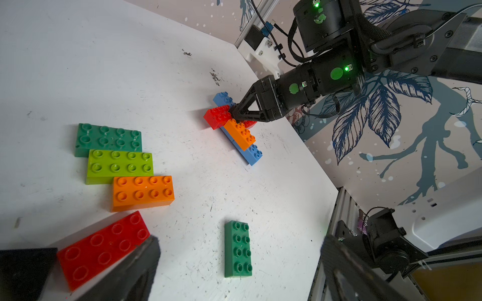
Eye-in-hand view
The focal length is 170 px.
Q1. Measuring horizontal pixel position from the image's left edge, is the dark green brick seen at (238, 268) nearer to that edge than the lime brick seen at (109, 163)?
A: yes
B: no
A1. B

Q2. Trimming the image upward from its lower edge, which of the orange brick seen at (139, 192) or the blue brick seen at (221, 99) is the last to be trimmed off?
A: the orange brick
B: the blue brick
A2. B

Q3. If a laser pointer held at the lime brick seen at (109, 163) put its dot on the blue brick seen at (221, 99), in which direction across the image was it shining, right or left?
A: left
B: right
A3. B

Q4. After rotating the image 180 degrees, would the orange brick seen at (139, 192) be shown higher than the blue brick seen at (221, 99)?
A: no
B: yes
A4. B

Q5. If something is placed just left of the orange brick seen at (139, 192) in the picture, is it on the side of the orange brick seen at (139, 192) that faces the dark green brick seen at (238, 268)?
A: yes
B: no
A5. B

